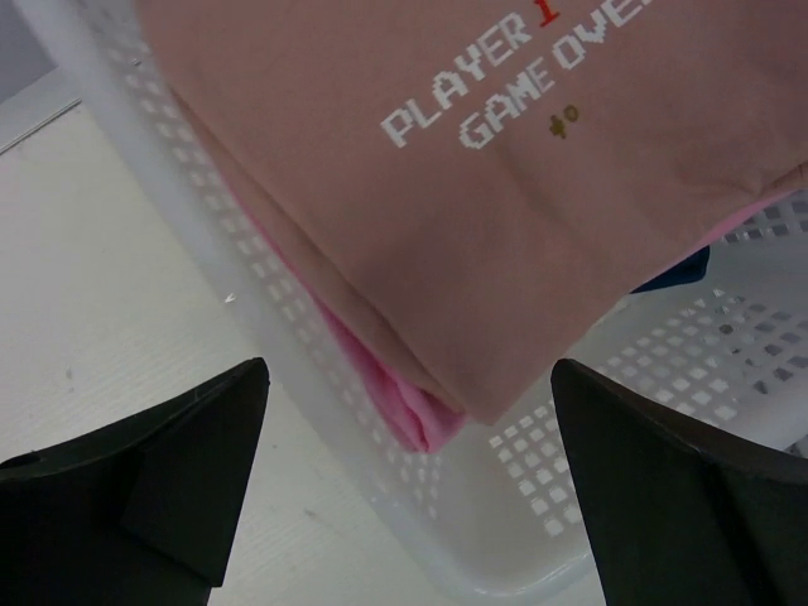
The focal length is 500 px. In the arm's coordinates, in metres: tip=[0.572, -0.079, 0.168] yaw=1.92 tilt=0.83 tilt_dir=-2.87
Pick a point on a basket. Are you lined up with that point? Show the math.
Basket: pixel (484, 511)
Where the gripper would land if lowered vertically: (400, 347)
Offset right in the image ~ 0.040 m
Offset up in the image ~ -0.082 m
Image right, in the arm's axes = (cos(yaw), sin(yaw)) = (cos(1.92), sin(1.92)) = (-0.342, 0.940)
Image up, in the arm's axes = (-sin(yaw), cos(yaw)) = (-0.940, -0.342)
Move = offset right * image right + offset up * image up = 0.040 * (-0.342, 0.940) + (-0.082) * (-0.940, -0.342) = (0.063, 0.066) m
Goal = tip + move = (0.572, -0.079) + (0.063, 0.066) = (0.635, -0.013) m
Length of the move = sqrt(0.063**2 + 0.066**2) = 0.091 m
Lined up (within 0.02 m)? 0.091 >= 0.02, so no
